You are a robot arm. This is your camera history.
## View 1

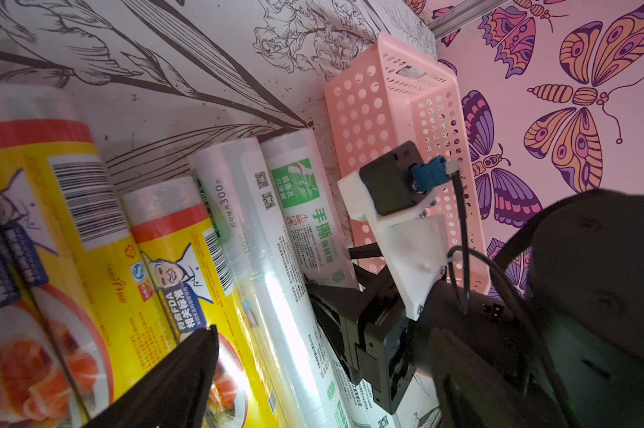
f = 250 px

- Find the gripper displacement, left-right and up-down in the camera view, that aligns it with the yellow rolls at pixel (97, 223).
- Left 103 millimetres and up 29 millimetres.
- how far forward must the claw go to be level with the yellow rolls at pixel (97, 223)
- 35 millimetres.
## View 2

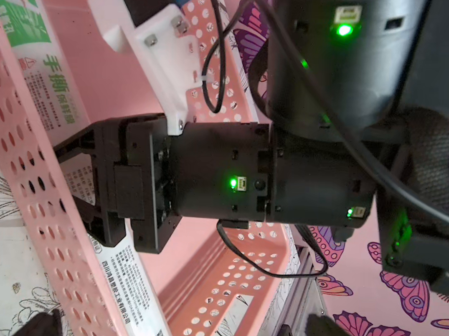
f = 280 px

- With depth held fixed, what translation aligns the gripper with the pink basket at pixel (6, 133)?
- Left 105 millimetres and up 32 millimetres.
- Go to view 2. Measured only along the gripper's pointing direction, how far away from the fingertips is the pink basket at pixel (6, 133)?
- 96 millimetres.
